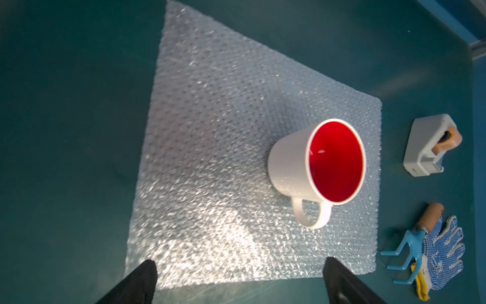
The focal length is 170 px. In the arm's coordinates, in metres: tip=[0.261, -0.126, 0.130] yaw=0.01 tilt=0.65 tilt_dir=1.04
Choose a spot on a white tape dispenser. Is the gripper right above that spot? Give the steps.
White tape dispenser: at (428, 147)
Going straight down, the gripper lands at: (206, 209)
Gap right in the picture ≈ 0.417 m
Gap up in the picture ≈ 0.082 m
Picture right, in the arm's axes = (cos(yaw), sin(yaw)) = (cos(0.01), sin(0.01)) = (1.000, 0.010)
Picture up, in the arm's axes = (-sin(yaw), cos(yaw)) = (-0.010, 1.000)
Move = gap right × picture right + gap up × picture up = 0.417 × (1.000, 0.010) + 0.082 × (-0.010, 1.000) = (0.416, 0.086) m
Goal = tip + move = (0.261, -0.126) + (0.416, 0.086) = (0.677, -0.040) m
Length of the move = √(0.416² + 0.086²) = 0.425 m
Lined up (within 0.02 m)? 0.425 ≥ 0.02, so no
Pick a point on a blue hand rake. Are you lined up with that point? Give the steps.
Blue hand rake: at (404, 241)
Going straight down, the gripper lands at: (206, 209)
Gap right in the picture ≈ 0.359 m
Gap up in the picture ≈ -0.080 m
Picture right, in the arm's axes = (cos(yaw), sin(yaw)) = (cos(0.01), sin(0.01)) = (1.000, 0.010)
Picture up, in the arm's axes = (-sin(yaw), cos(yaw)) = (-0.010, 1.000)
Move = gap right × picture right + gap up × picture up = 0.359 × (1.000, 0.010) + (-0.080) × (-0.010, 1.000) = (0.360, -0.076) m
Goal = tip + move = (0.261, -0.126) + (0.360, -0.076) = (0.621, -0.202) m
Length of the move = √(0.360² + (-0.076)²) = 0.368 m
Lined up (within 0.02 m)? 0.368 ≥ 0.02, so no
